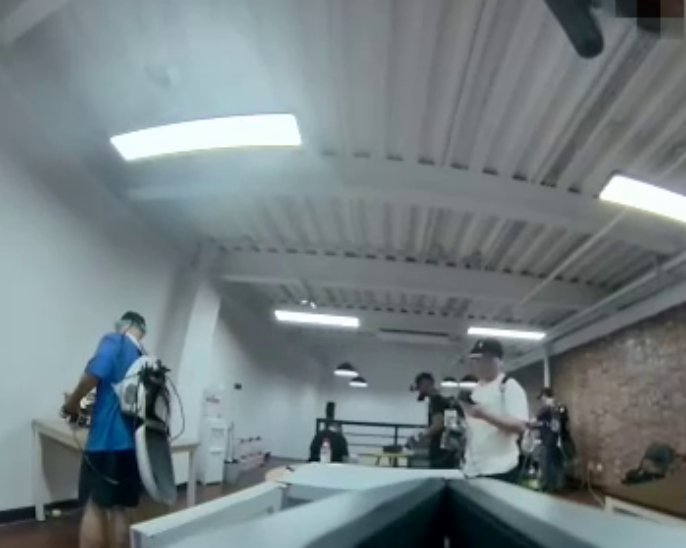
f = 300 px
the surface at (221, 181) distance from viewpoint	2396mm
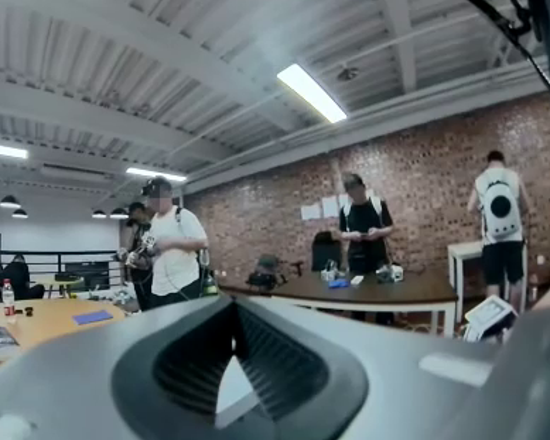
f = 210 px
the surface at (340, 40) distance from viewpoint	1735mm
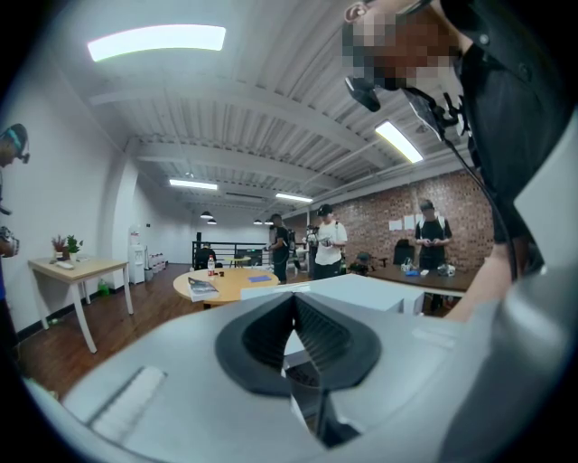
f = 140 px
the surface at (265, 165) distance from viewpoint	2838mm
